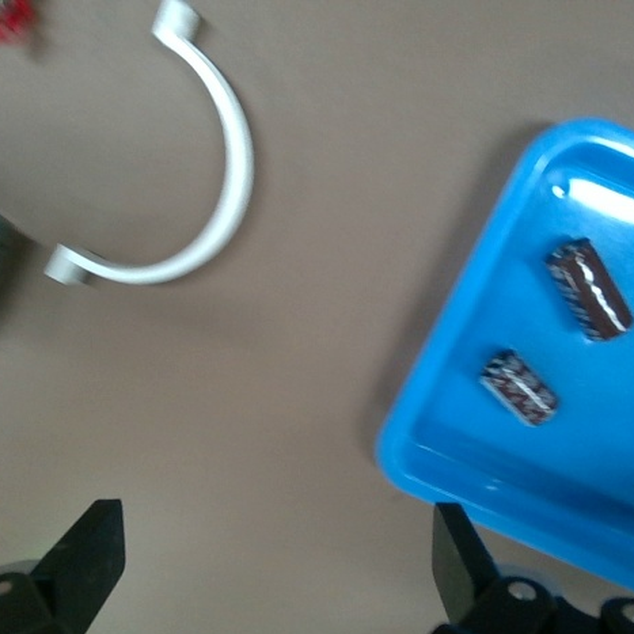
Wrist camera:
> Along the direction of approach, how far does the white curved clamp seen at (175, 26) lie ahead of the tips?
Around 166 millimetres to go.
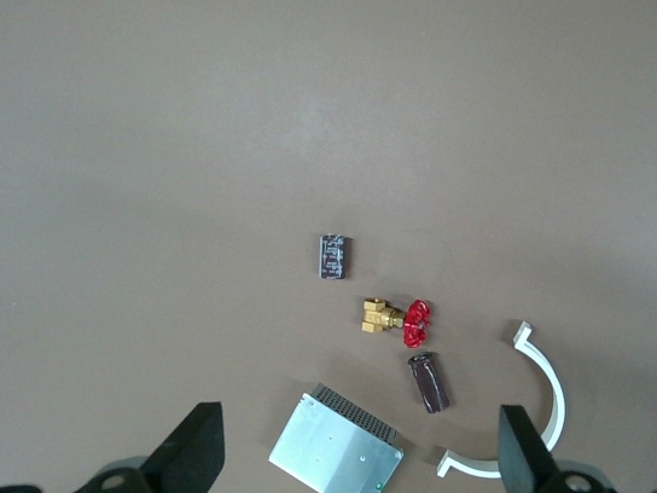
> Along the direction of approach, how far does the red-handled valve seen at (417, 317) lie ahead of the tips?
Around 328 millimetres to go.
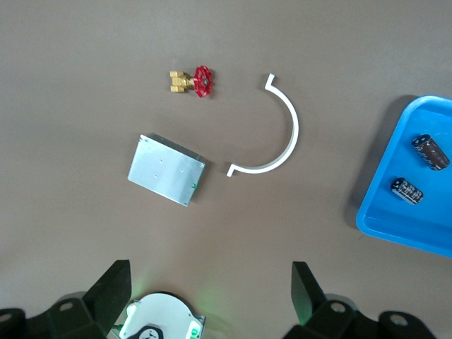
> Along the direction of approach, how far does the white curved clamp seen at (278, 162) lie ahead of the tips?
Around 340 millimetres to go.
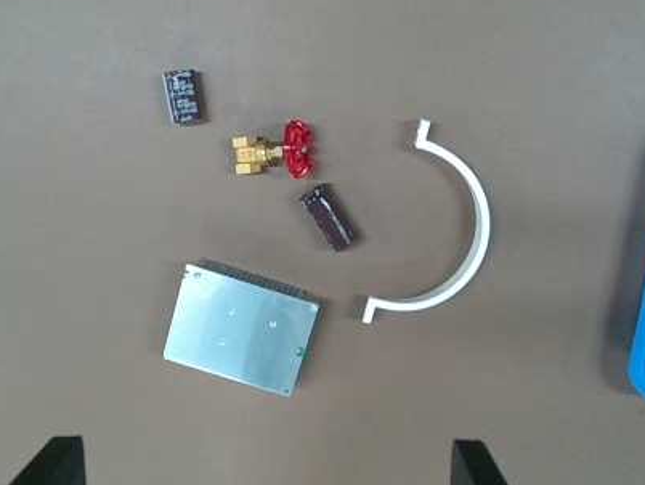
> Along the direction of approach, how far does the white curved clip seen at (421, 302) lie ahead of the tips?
Around 423 millimetres to go.
